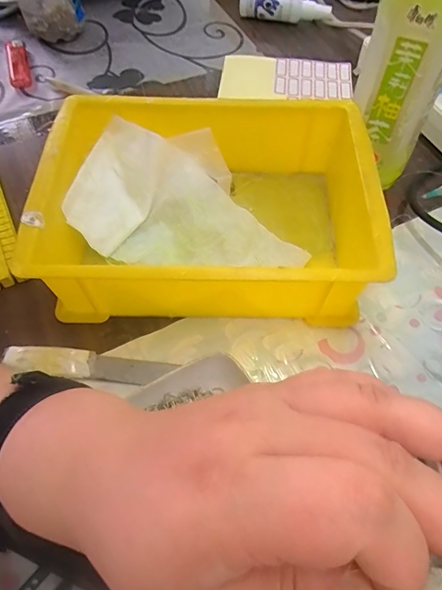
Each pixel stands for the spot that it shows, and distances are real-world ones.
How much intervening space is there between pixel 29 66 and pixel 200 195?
29.3 centimetres

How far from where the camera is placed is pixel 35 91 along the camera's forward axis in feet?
1.508

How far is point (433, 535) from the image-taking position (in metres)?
0.103

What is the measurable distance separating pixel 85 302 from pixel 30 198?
82 mm

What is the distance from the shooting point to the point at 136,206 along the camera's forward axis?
35.7 centimetres

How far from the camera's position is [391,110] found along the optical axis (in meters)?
0.319

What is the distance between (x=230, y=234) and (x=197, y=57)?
29.4 cm

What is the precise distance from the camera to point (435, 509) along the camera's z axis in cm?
10.4

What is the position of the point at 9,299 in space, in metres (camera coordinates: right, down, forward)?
(-0.167, 0.004, 0.331)

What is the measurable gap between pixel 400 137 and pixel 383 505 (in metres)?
0.321

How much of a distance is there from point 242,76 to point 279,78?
1.64 inches

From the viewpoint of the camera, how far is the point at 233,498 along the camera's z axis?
103 mm

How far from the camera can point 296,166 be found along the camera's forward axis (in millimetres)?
387

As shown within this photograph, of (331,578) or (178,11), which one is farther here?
(178,11)

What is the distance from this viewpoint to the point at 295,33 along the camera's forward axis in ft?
1.768

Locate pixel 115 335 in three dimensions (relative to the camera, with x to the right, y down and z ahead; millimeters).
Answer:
(-80, 31, 314)

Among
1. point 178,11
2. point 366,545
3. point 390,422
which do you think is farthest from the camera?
point 178,11

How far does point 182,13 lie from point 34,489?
1.952ft

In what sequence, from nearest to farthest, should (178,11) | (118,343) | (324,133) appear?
(118,343) < (324,133) < (178,11)

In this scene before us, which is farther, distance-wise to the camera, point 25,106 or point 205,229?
point 25,106

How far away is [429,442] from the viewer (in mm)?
119

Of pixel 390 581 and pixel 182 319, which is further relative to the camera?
pixel 182 319

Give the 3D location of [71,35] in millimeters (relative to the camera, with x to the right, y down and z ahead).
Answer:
(-178, -310, 508)
